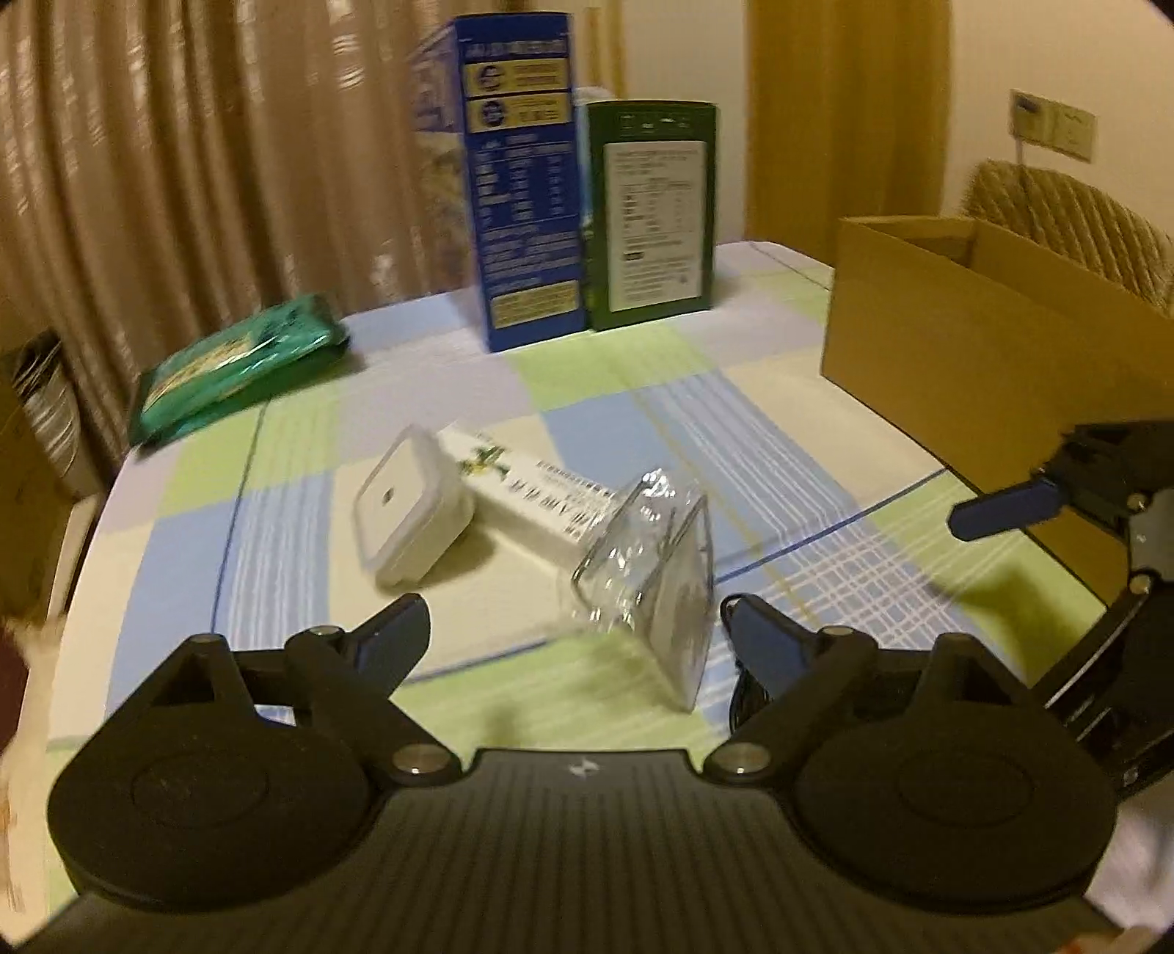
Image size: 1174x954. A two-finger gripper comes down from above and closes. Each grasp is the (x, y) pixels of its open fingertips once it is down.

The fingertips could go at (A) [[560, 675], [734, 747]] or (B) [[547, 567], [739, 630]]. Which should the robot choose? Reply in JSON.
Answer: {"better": "B", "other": "slips"}

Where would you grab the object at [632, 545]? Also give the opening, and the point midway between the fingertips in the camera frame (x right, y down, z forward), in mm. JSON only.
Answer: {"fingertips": [[562, 564], [734, 616]], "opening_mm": 70, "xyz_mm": [24, 45, 202]}

